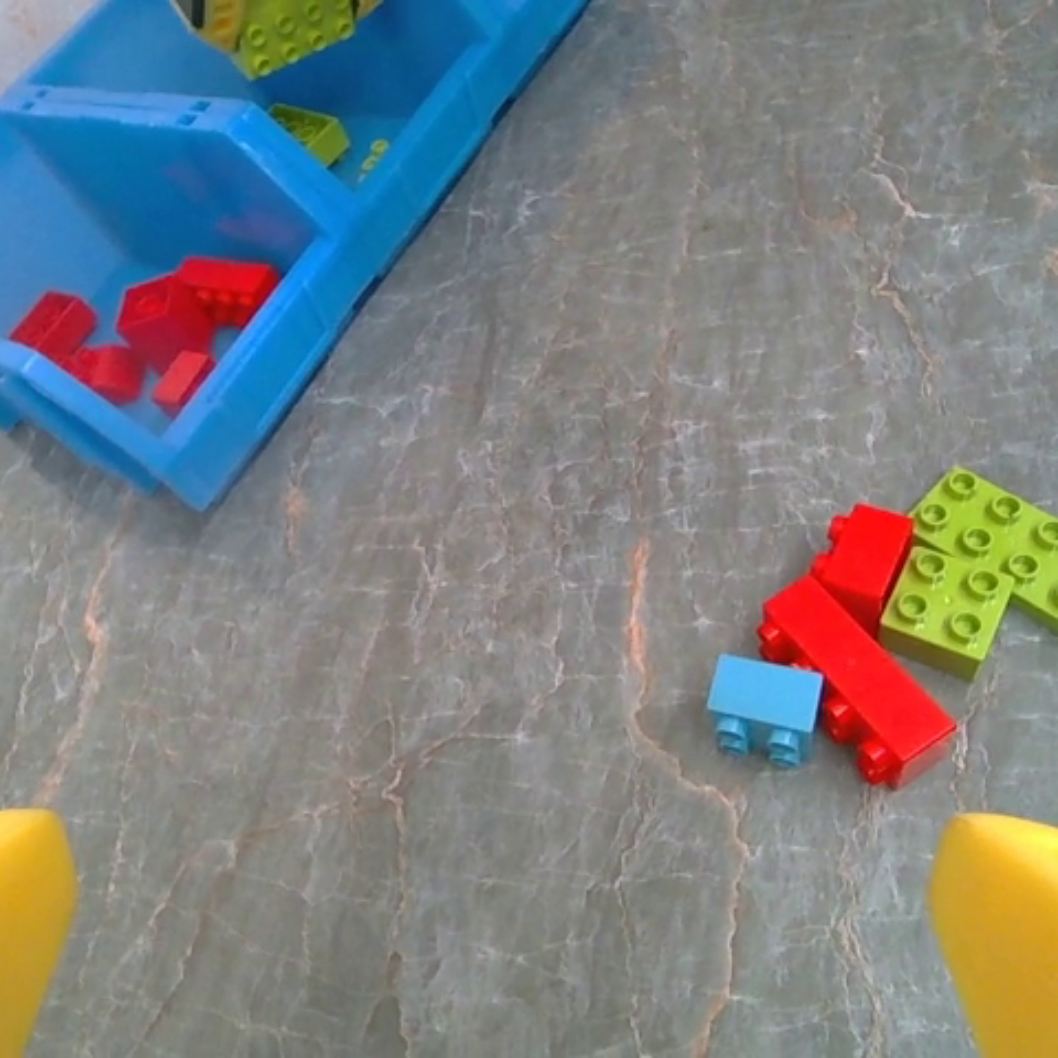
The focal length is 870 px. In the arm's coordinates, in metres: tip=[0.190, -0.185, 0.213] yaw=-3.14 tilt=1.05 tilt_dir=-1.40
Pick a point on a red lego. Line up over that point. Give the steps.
Red lego: at (878, 710)
Going straight down, the gripper lands at: (697, 1001)
Offset right in the picture ≈ 0.065 m
Offset up in the picture ≈ 0.073 m
Picture right, in the arm's axes = (cos(yaw), sin(yaw)) = (cos(-3.14), sin(-3.14)) = (-1.000, -0.002)
Picture up, in the arm's axes = (-sin(yaw), cos(yaw)) = (0.002, -1.000)
Move = offset right × picture right + offset up × picture up = 0.065 × (-1.000, -0.002) + 0.073 × (0.002, -1.000) = (-0.065, -0.073) m
Goal = tip + move = (0.190, -0.185) + (-0.065, -0.073) = (0.125, -0.258) m
Distance to move = √((-0.065)² + (-0.073)²) = 0.098 m
Lined up to begin with (within 0.02 m)? 0.098 ≥ 0.02, so no
